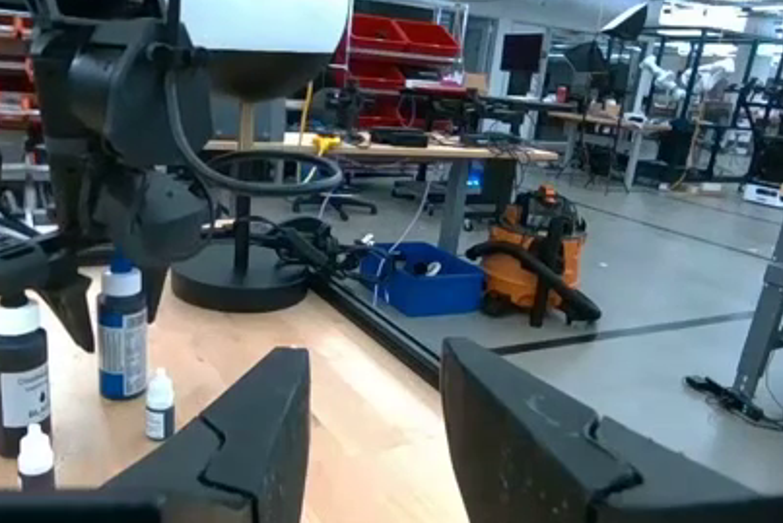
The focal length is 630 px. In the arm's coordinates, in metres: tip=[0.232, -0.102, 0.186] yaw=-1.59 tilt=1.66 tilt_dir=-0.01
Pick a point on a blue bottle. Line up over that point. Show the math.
Blue bottle: pixel (123, 345)
Spot straight below the gripper: below the picture
Gap right in the picture ~ -0.142 m
Gap up in the picture ~ 0.322 m
Picture right, in the arm's axes = (cos(yaw), sin(yaw)) = (cos(-1.59), sin(-1.59)) = (-0.019, -1.000)
Picture up, in the arm's axes = (-sin(yaw), cos(yaw)) = (1.000, -0.019)
Move = gap right * picture right + gap up * picture up = -0.142 * (-0.019, -1.000) + 0.322 * (1.000, -0.019) = (0.325, 0.136) m
Target = tip + move = (0.232, -0.102) + (0.325, 0.136) = (0.557, 0.034) m
Length of the move = sqrt(0.325**2 + 0.136**2) = 0.352 m
Lined up to begin with (within 0.02 m)? 0.352 >= 0.02, so no
